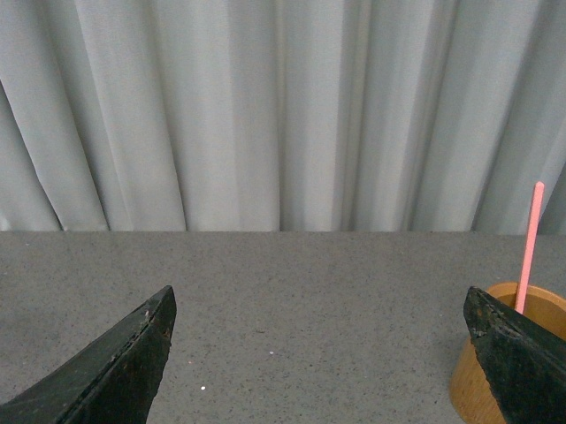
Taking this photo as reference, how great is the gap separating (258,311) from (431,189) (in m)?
0.401

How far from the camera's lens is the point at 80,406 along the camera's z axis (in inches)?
2.41

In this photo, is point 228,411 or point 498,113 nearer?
point 228,411

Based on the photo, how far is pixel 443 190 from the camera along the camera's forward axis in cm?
63.3

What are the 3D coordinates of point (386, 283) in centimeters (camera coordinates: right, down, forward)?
(15.2, 9.9, 52.2)

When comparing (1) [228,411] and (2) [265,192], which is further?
(2) [265,192]

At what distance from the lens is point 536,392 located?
2.94 inches

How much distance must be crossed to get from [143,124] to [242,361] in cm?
37.1

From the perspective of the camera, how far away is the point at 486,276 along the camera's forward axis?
1.755 ft

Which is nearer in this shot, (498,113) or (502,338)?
(502,338)

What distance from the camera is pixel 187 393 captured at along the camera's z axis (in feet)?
1.227

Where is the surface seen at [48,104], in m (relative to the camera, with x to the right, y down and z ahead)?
(-0.346, -0.164, 0.513)

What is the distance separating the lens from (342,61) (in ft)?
1.624

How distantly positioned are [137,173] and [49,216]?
0.202m

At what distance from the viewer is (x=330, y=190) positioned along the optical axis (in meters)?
0.606

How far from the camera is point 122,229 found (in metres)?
0.649

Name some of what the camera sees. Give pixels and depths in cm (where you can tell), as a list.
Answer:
- round wooden holder (470, 382)
- coral-red chopstick (530, 248): 31.1 cm

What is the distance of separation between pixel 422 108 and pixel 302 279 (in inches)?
12.76
